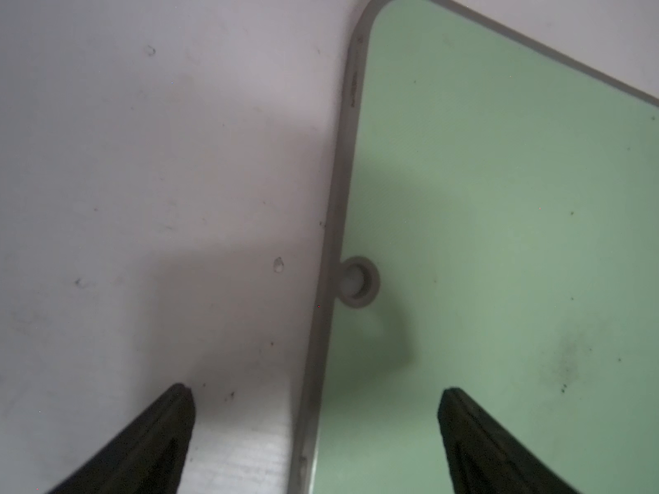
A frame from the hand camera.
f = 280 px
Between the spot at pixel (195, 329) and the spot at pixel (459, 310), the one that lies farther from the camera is the spot at pixel (459, 310).
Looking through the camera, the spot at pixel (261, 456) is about 102 millimetres away.
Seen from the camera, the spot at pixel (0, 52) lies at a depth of 79 millimetres.
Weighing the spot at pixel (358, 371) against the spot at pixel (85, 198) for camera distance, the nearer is the spot at pixel (85, 198).
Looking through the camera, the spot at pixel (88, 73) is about 86 millimetres away.
